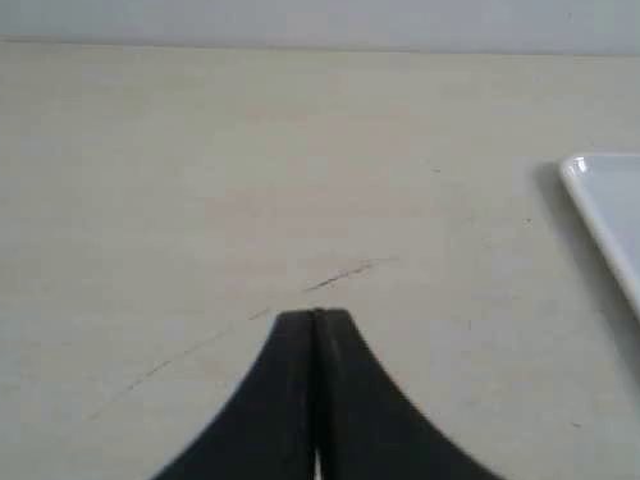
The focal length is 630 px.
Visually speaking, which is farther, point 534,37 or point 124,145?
point 534,37

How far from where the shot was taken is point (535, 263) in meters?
0.405

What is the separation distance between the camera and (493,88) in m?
0.601

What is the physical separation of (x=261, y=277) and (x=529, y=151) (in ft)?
0.841

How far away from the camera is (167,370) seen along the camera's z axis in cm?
33.3

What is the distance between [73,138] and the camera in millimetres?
514

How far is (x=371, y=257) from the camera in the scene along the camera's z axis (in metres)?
0.405

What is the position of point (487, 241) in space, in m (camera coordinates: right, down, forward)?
(0.110, 0.000, 0.421)

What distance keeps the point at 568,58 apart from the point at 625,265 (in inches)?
13.64

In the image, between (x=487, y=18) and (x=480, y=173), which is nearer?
(x=480, y=173)

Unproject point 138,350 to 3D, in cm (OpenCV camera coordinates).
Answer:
(-9.7, 5.9, 34.3)

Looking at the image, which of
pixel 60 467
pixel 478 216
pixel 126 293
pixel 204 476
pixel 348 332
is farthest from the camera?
pixel 478 216

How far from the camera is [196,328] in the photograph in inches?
14.02

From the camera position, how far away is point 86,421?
0.310 m

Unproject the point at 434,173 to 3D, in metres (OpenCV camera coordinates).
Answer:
(0.088, -0.051, 0.483)

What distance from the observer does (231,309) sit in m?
0.368

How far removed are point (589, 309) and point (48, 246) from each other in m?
0.335

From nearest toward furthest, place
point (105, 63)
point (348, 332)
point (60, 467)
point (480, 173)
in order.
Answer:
point (348, 332) → point (60, 467) → point (480, 173) → point (105, 63)

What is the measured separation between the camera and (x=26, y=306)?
36.6 cm

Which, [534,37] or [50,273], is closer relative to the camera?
[50,273]

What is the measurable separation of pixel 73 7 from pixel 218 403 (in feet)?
1.694

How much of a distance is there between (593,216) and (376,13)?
0.338 meters

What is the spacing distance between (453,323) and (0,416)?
0.238m
